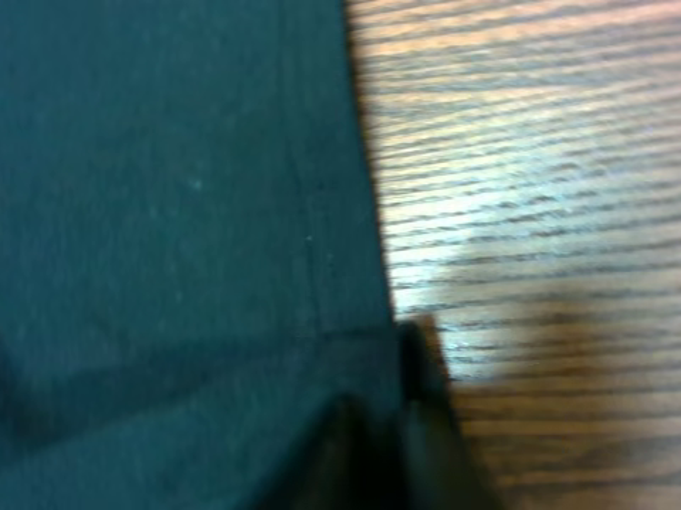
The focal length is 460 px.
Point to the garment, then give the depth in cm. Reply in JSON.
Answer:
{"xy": [125, 213], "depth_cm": 13.6}

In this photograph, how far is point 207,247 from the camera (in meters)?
0.126

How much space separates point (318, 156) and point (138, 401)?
0.267 feet

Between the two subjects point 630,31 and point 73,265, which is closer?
point 630,31

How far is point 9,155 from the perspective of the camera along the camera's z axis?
15.1 centimetres

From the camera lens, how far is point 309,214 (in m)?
0.119

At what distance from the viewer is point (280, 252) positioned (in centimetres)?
12.0

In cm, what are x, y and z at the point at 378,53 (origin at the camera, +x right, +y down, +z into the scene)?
(1.0, -5.5, 12.3)

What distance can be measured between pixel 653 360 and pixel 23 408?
0.166 meters

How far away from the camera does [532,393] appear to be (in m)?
0.100

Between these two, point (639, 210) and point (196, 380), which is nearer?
point (639, 210)

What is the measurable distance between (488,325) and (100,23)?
14.3cm

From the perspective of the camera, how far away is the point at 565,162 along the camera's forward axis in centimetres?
10.4

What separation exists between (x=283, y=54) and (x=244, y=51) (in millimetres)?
11

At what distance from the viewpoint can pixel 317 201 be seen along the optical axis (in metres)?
0.119

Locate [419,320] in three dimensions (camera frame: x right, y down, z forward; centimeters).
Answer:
(1.9, 1.6, 11.1)

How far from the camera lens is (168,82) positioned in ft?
0.444

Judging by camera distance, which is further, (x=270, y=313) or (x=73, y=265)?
(x=73, y=265)
